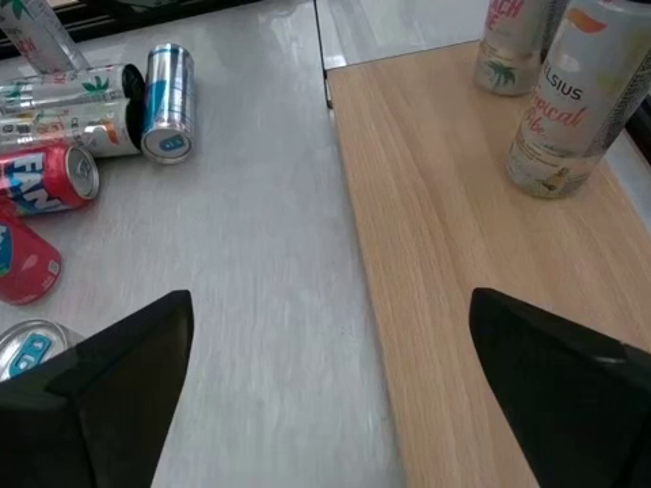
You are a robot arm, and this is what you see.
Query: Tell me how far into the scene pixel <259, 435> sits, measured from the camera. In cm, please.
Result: Roughly 32.5 centimetres
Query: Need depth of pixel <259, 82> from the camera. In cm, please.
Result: Roughly 51.4 centimetres
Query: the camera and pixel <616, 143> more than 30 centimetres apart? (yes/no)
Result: Yes
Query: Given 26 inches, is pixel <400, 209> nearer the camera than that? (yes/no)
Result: Yes
